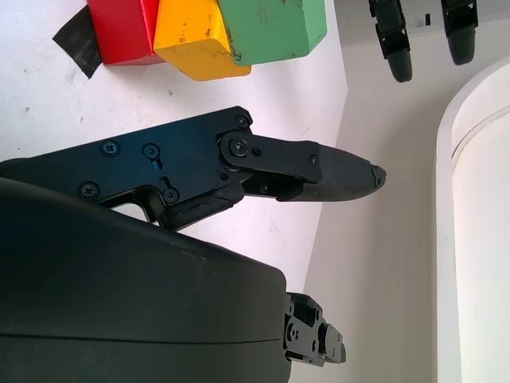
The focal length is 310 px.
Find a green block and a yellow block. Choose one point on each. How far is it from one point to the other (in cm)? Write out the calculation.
Green block: pixel (268, 31), depth ≈ 17.5 cm
Yellow block: pixel (192, 41), depth ≈ 17.9 cm
Gap in the image plane ≈ 4.4 cm
Depth gap = 17.9 - 17.5 = 0.4 cm
Total distance = √(gap in the image plane² + depth gap²) = √(4.4² + 0.4²) = 4.4 cm
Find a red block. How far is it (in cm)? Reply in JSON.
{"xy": [124, 23], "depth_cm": 19.5}
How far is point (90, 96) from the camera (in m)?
0.210
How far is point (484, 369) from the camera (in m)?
0.650
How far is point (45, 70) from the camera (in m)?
0.184
